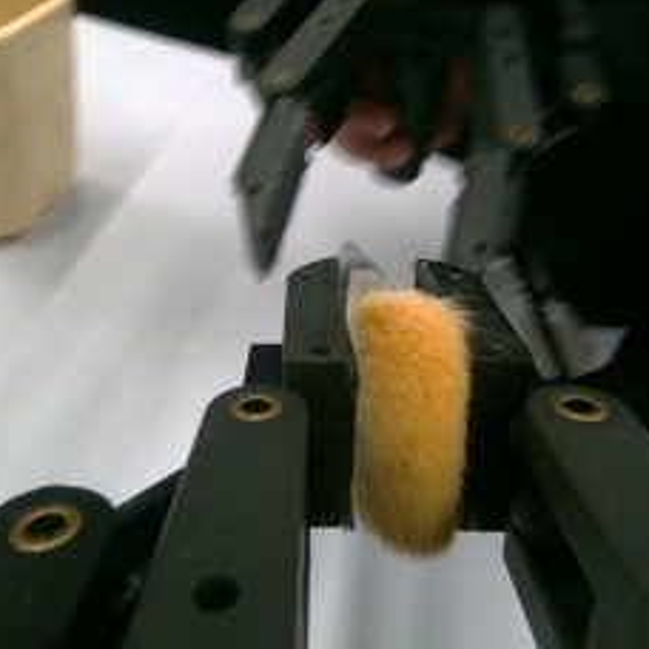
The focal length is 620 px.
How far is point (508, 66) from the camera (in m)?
0.167
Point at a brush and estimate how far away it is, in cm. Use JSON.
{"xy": [405, 325], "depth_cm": 8.1}
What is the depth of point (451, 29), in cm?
18.8
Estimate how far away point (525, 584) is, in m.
0.076
